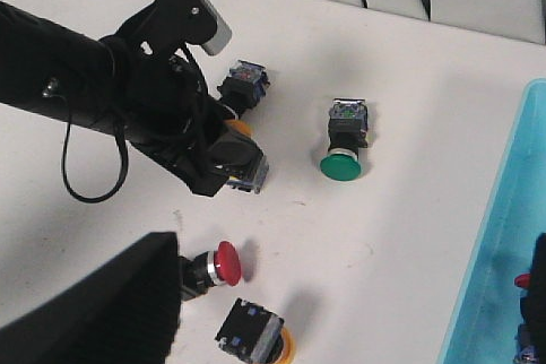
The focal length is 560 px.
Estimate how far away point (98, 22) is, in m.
0.70
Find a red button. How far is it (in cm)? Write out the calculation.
Location: (228, 270)
Opposite edges: (222, 242), (232, 285)
Span in pixels = sqrt((232 - 222)^2 + (285 - 242)^2) = 44 px
True span: about 3.6 cm
Distance = focal length * true span / span in pixels = 560 * 3.6 / 44 = 45.8 cm
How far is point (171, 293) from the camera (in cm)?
10.9
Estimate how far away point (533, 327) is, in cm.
11.4
